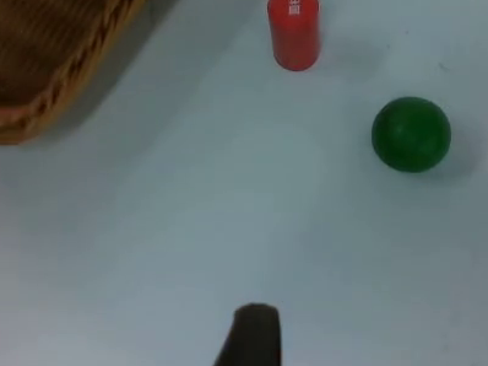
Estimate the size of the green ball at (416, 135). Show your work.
Real size ≈ 4.4 cm
Opposite edges: (372, 135), (450, 135)
Apparent size = 450 - 372 = 78 px
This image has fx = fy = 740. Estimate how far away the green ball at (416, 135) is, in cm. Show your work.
Depth = focal length × real size / apparent size = 740 × 4.4 / 78 = 41.7 cm
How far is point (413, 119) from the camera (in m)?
0.42
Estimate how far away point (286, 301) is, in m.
0.43
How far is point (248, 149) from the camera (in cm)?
46.5
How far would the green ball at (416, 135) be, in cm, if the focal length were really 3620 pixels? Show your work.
Depth = focal length × real size / apparent size = 3620 × 4.4 / 78 = 204.2 cm
